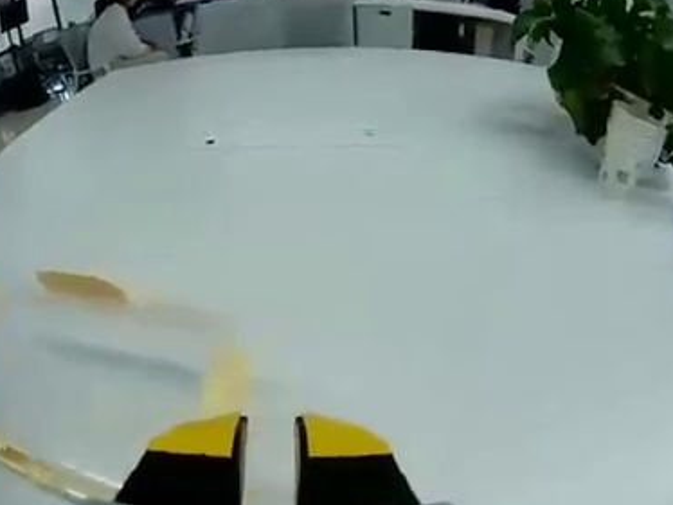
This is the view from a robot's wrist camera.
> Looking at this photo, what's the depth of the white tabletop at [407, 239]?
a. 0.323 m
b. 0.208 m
a
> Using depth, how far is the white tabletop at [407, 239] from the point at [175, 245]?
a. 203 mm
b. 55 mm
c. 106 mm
a
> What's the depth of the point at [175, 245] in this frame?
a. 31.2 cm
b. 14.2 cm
a
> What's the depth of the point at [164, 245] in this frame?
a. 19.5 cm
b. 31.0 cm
b
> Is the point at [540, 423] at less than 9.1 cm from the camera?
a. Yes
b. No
b
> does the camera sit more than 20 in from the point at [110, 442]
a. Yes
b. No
b
